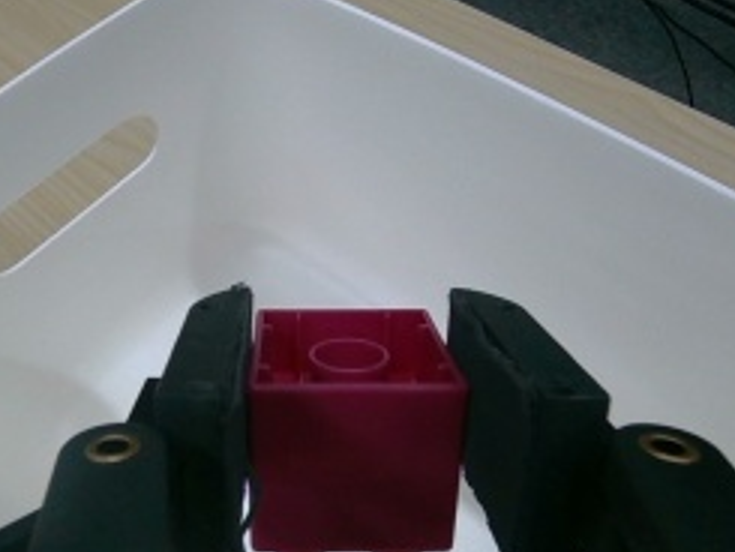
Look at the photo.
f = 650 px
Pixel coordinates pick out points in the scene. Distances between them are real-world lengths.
> What distance separates the spot at pixel (679, 322) from the spot at pixel (235, 262)?
0.195 meters.
> How much distance separates the camera from the spot at pixel (610, 388)?
0.246 meters.
> How far is the spot at pixel (235, 262) from where the picture was taken?
0.318 meters.
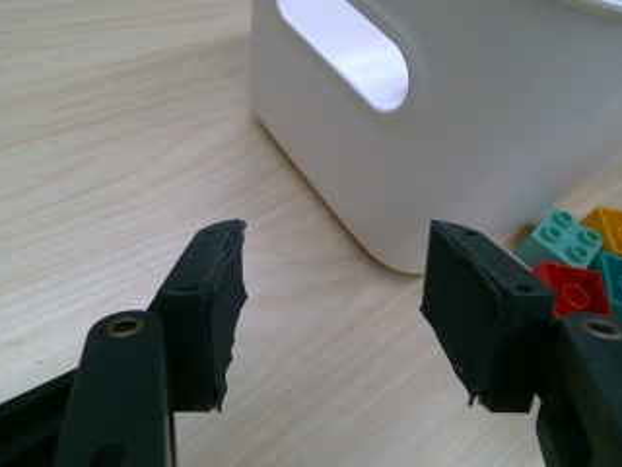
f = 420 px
> What distance separates the spot at pixel (490, 148) from the spot at pixel (560, 421)?
0.093 meters.
> How much distance separates the camera from the spot at pixel (197, 287)?
0.074 meters.
> How far is the spot at pixel (300, 380) from where the picture was taken?
0.184 meters.
